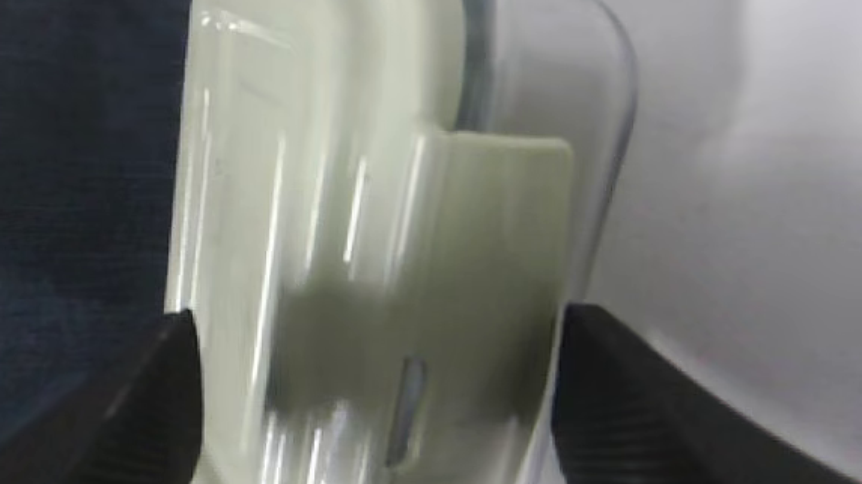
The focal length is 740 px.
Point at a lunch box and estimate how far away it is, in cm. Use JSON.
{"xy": [336, 242], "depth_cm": 11.4}
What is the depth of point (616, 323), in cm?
10.8
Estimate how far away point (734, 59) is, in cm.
12.0
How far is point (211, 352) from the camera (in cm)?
16.2
